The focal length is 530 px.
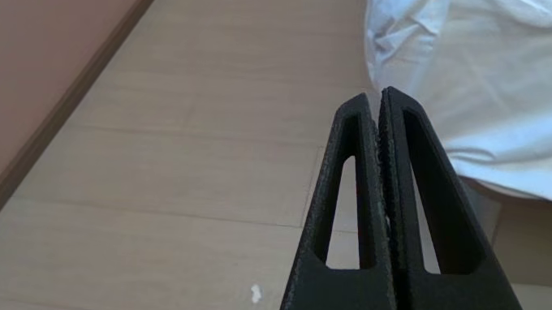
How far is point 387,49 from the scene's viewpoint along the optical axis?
0.542 m

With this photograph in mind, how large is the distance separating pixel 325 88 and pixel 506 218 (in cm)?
56.6

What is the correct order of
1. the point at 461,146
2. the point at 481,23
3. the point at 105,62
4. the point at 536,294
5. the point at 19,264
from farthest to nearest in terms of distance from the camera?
the point at 105,62, the point at 19,264, the point at 536,294, the point at 461,146, the point at 481,23

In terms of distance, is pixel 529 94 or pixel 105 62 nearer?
pixel 529 94

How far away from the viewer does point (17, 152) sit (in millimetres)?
1068

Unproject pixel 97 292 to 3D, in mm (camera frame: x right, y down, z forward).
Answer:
(-282, 220, 885)

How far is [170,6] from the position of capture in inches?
57.77

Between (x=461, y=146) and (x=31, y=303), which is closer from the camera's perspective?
(x=461, y=146)

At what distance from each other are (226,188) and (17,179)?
405 millimetres

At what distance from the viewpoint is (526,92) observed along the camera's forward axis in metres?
0.505

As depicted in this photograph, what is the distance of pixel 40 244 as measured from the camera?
96.1cm

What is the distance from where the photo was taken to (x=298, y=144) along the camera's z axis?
1060mm

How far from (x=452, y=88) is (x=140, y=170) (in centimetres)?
69.4

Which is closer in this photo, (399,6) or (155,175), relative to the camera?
(399,6)

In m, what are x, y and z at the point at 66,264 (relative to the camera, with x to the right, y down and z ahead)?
(-0.346, 0.182, 0.929)

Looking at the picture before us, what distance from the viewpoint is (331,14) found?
4.511 ft

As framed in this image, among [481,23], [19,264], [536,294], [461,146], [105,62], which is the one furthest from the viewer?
[105,62]

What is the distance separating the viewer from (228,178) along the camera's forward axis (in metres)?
1.018

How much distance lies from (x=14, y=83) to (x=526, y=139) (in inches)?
36.05

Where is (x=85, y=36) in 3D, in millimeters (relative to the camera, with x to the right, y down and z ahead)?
(-426, -268, 1231)

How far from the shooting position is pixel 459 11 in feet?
1.545

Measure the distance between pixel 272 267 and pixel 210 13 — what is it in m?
0.803

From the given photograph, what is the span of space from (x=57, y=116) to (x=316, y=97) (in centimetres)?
54.6
